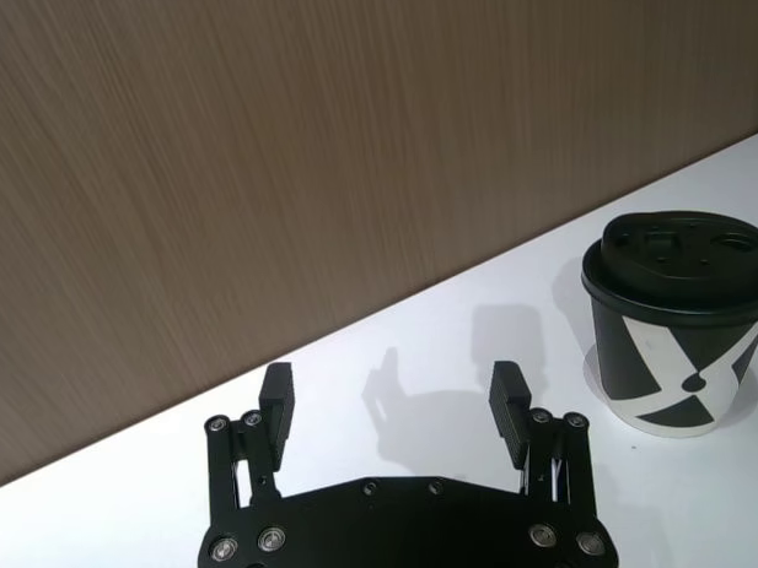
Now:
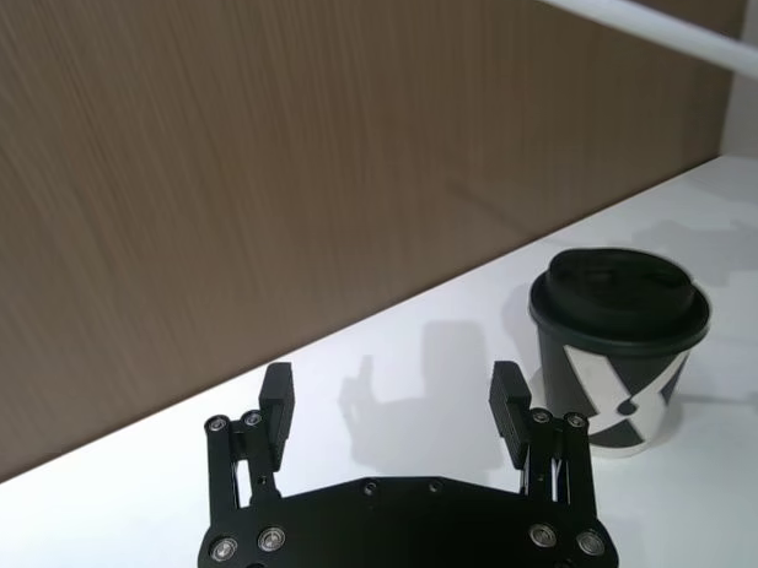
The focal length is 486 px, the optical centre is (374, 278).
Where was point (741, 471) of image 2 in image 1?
out of view
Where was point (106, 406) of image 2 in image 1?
[138, 392]
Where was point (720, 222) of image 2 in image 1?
out of view
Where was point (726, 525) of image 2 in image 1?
out of view
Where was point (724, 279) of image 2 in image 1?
out of view
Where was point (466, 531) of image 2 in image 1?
on the gripper
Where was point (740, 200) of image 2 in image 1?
out of view
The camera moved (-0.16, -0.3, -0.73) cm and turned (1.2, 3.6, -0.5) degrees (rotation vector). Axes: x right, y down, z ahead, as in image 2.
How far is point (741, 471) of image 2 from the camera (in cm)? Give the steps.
Same point in image 1: out of view, so can't triangulate
Estimated depth ≈ 25.4 cm
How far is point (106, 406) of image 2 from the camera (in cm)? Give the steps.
Same point in image 1: (138, 392)
Lens distortion: small
Without the rotation = (138, 392) rotated by (-1.2, -3.6, 0.5) degrees = (97, 405)
Parallax in x = 97 − 106 = -9 px, too small to triangulate
Estimated depth ≈ 35.0 cm
